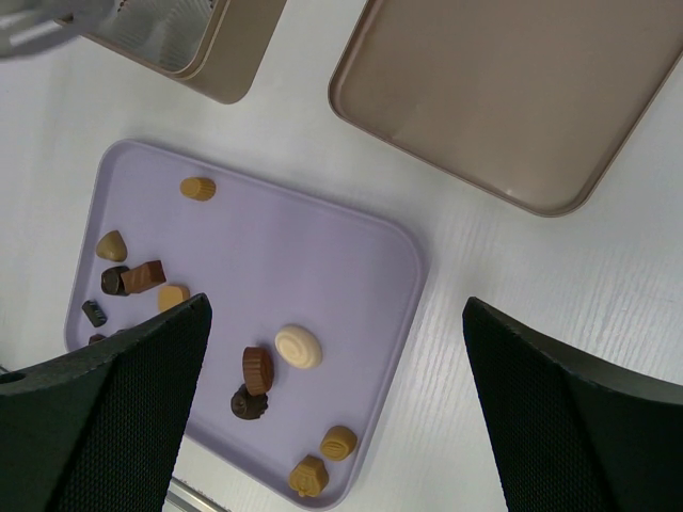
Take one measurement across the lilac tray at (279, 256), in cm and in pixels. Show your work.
Physical span: about 22.1 cm
Edge pixels: (193, 438), (275, 184)
Span in pixels = sqrt((275 - 193)^2 + (438 - 184)^2) = 267 px
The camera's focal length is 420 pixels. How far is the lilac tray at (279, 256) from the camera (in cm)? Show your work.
Distance = focal length * physical span / span in pixels = 420 * 22.1 / 267 = 34.8 cm
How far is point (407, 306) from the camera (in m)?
0.283
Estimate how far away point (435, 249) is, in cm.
27.8
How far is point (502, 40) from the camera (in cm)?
26.2
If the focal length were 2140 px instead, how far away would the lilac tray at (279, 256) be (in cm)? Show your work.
Distance = focal length * physical span / span in pixels = 2140 * 22.1 / 267 = 177.1 cm
